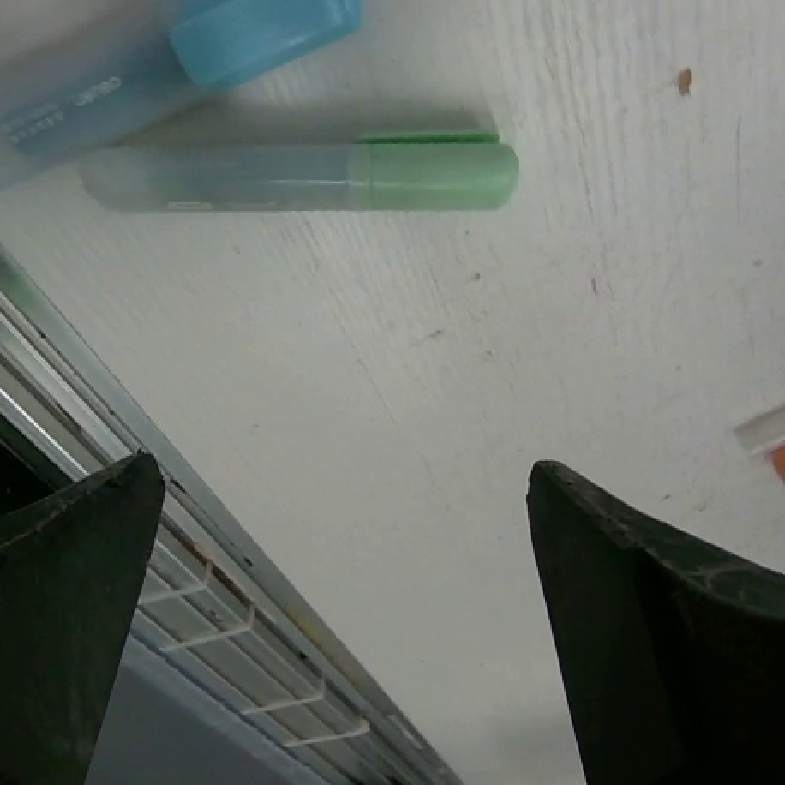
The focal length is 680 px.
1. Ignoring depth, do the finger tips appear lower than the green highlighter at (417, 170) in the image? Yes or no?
Yes.
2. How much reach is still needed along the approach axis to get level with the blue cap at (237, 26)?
~76 millimetres.
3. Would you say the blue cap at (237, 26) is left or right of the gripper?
Left.
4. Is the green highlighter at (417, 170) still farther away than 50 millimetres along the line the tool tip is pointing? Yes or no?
Yes.
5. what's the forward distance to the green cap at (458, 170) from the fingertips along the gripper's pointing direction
~66 millimetres.
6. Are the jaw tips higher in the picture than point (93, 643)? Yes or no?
Yes.
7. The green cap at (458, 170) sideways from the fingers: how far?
Right by 28 millimetres.
